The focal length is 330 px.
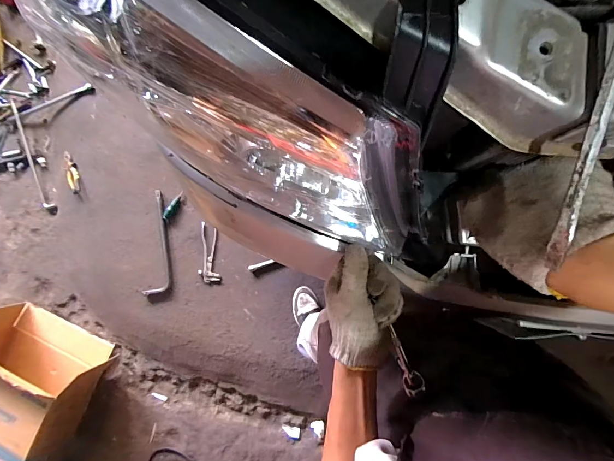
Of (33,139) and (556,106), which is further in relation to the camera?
(33,139)

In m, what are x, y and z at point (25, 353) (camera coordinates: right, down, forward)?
(-1.400, 0.609, 1.631)

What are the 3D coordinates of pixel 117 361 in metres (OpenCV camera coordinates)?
(-0.839, 0.581, 1.456)

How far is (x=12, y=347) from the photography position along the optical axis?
61.24 inches

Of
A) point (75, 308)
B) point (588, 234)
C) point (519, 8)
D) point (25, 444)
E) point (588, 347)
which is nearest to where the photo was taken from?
point (519, 8)

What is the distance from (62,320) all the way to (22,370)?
491mm

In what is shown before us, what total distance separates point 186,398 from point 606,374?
1.715 m

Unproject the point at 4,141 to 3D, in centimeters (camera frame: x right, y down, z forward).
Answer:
(-134.7, -39.6, 145.2)

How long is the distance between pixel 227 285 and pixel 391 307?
3.557 feet

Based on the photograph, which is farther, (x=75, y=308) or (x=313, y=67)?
(x=75, y=308)

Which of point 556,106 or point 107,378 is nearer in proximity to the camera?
point 556,106

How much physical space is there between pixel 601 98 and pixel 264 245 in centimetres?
115.8

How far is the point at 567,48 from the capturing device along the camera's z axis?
0.176 meters

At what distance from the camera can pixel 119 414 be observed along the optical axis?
4.761 ft

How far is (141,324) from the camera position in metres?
1.430

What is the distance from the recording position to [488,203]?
0.264 metres

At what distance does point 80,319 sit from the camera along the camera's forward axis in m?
1.496

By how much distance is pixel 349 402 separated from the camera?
35.6 cm

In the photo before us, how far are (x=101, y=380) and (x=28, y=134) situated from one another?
116.2 centimetres

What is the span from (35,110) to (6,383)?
3.740 ft

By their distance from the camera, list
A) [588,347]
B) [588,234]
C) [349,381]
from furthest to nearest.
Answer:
[588,347]
[349,381]
[588,234]

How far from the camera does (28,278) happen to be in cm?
160.3

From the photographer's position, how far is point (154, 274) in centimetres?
137.4
